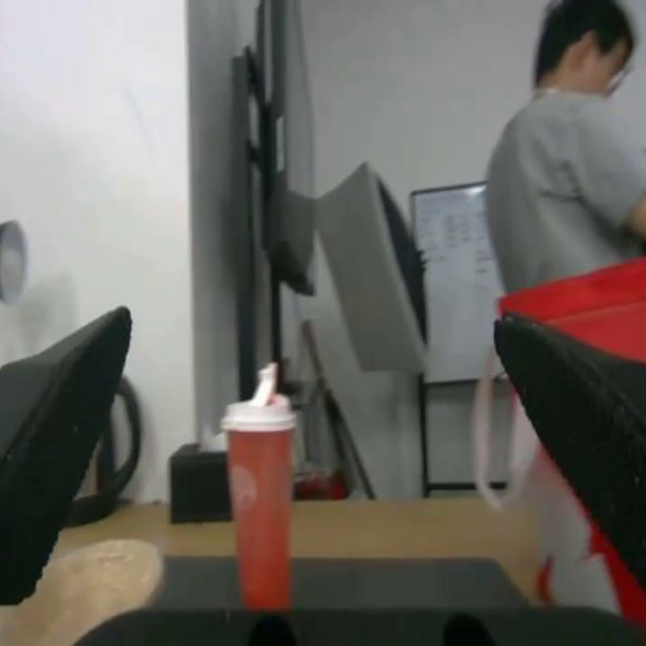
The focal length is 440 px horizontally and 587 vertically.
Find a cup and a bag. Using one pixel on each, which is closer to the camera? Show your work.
Cup: pixel (257, 429), depth ≈ 47.9 cm
Bag: pixel (638, 310), depth ≈ 33.1 cm
Compare the depths: 33.1 < 47.9
Closer to the camera: bag
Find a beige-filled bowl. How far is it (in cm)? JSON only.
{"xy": [105, 580], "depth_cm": 50.3}
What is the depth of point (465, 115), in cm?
298.6
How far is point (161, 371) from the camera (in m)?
0.958
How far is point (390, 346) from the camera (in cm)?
194.8
